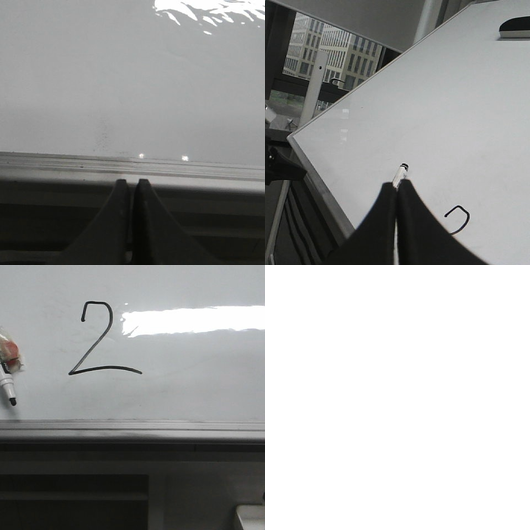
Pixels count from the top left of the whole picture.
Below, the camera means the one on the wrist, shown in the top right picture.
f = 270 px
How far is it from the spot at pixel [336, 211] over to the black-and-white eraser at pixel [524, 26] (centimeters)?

about 59.6 cm

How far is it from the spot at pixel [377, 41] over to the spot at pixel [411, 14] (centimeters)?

about 31.2 cm

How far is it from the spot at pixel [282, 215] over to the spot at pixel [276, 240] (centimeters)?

about 10.5 cm

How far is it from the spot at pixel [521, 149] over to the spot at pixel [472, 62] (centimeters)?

about 35.0 cm

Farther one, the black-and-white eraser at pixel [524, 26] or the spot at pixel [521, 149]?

the black-and-white eraser at pixel [524, 26]

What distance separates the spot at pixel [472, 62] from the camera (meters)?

about 0.700 m

